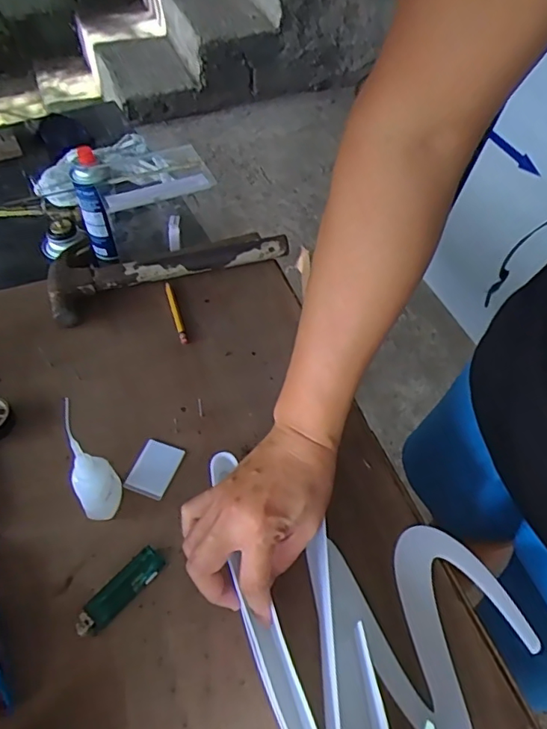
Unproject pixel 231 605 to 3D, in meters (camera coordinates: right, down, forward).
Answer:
(-0.033, 0.186, 0.408)

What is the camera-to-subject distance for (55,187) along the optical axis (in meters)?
1.024

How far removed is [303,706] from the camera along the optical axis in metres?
0.371

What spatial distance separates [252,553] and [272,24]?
8.450ft

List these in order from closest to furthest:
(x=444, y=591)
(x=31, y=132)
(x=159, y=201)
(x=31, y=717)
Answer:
(x=31, y=717) < (x=444, y=591) < (x=159, y=201) < (x=31, y=132)

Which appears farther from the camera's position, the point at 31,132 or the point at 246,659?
the point at 31,132

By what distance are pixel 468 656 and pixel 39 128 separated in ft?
4.223

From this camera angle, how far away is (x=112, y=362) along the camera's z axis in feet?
1.932

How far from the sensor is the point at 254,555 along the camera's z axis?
1.245 ft

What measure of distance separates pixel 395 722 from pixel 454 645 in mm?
76

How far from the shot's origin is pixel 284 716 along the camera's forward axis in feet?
1.203

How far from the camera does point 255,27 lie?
2.354 metres

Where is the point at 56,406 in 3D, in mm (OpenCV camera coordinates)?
(-225, 44, 547)

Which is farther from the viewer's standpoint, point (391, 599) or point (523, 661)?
point (523, 661)

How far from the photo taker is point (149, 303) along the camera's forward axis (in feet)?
2.098

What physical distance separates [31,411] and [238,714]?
13.47 inches

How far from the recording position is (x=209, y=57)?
227.0 cm

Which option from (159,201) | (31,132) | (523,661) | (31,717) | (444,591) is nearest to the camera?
(31,717)

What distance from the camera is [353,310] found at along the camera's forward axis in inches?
15.08

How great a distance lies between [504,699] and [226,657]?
21.2cm

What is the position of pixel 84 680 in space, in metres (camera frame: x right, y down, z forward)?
(-0.144, 0.240, 0.402)

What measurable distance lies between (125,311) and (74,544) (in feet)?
0.906

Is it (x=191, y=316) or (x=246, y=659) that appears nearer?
(x=246, y=659)
